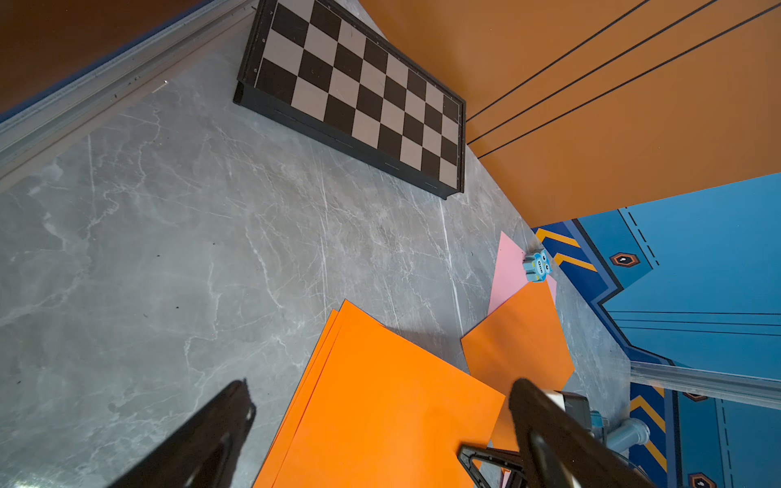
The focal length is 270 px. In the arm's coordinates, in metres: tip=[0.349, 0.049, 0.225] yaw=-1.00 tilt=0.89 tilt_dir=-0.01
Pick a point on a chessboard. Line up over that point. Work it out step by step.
Chessboard: at (326, 78)
Going straight down, the gripper lands at: (259, 341)
Gap right in the image ≈ 0.037 m
Gap up in the image ≈ 0.267 m
Image right, in the arm's axes = (cos(yaw), sin(yaw)) = (cos(-1.00), sin(-1.00)) = (0.540, -0.841)
Image up, in the arm's axes = (-sin(yaw), cos(yaw)) = (0.841, 0.540)
Move = gap right · image right + gap up · image up = 0.037 · (0.540, -0.841) + 0.267 · (0.841, 0.540) = (0.245, 0.113) m
New position = tip + move = (0.349, 0.049) + (0.245, 0.113) = (0.594, 0.162) m
Distance to move = √(0.245² + 0.113²) = 0.270 m
Lined up before moving (within 0.02 m)? 0.270 ≥ 0.02, so no
